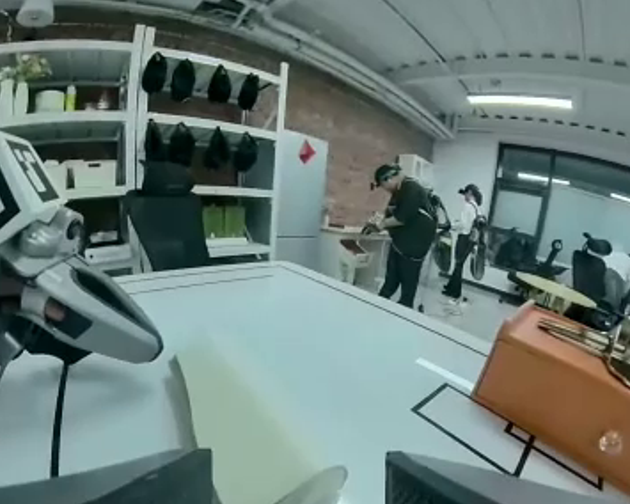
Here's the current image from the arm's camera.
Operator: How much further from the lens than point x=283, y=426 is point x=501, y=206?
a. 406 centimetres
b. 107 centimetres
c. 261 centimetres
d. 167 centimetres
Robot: a.
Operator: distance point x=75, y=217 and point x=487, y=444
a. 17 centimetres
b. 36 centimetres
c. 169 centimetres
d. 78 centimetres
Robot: b.
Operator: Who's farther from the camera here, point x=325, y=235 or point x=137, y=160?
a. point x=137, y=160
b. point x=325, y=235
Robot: b.
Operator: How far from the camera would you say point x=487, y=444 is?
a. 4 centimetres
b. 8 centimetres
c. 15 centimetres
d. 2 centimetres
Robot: c.
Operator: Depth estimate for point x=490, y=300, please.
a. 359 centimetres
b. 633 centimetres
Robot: a.
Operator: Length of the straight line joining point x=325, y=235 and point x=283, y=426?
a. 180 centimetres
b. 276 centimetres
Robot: b.
